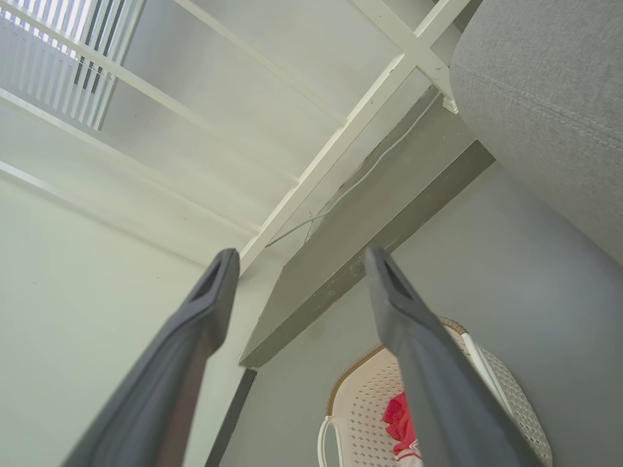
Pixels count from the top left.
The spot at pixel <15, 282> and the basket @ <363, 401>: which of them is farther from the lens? The spot at pixel <15, 282> is deeper.
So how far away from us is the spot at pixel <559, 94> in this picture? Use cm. I'd say 23 centimetres.
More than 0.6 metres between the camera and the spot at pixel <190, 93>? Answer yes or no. yes
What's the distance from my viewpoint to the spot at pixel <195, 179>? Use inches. Depth: 41 inches.
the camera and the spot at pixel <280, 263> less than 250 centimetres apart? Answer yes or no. yes
